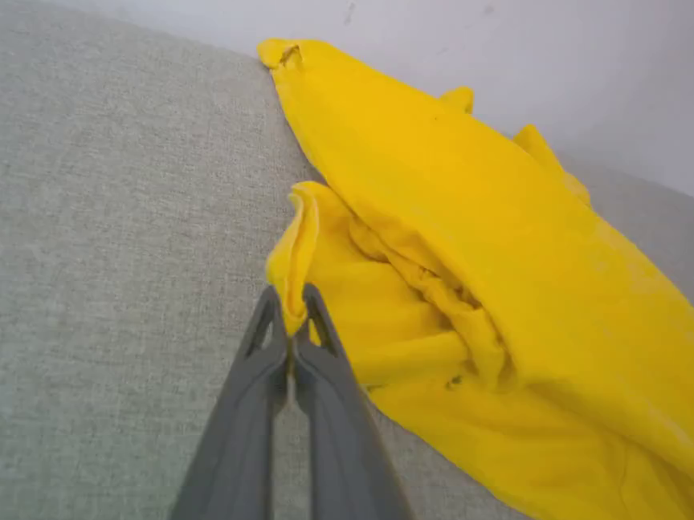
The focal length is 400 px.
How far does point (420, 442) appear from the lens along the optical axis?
0.156m

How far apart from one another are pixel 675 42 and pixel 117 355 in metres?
0.580

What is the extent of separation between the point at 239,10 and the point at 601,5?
0.348 meters

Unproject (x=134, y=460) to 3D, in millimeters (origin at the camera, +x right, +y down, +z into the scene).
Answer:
(-63, 60, 114)

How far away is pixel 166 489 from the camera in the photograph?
0.115 metres

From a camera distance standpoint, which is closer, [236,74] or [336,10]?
[236,74]

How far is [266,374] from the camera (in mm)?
74

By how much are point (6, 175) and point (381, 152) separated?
17.6 centimetres

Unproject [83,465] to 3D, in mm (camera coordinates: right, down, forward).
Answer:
(-76, 59, 108)

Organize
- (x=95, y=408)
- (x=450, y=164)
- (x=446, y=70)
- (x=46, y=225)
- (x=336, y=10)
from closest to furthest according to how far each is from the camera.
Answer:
(x=95, y=408) < (x=46, y=225) < (x=450, y=164) < (x=336, y=10) < (x=446, y=70)

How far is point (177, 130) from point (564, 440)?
0.735ft

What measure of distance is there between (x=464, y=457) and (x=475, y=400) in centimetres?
2.1

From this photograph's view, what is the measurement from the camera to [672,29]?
16.20 inches

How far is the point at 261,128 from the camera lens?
224mm

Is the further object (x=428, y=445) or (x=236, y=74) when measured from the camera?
(x=236, y=74)

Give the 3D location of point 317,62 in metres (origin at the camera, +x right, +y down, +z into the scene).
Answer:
(-0.021, -0.138, 0.271)

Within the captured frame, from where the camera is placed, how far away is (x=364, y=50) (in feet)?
1.323

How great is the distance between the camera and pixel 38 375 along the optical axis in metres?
0.113

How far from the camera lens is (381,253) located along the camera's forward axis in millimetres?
181

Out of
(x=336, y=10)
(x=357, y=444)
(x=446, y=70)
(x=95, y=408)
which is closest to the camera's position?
(x=357, y=444)

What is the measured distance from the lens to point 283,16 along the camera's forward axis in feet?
1.199

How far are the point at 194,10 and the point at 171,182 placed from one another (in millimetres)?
277

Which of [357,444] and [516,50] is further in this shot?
[516,50]
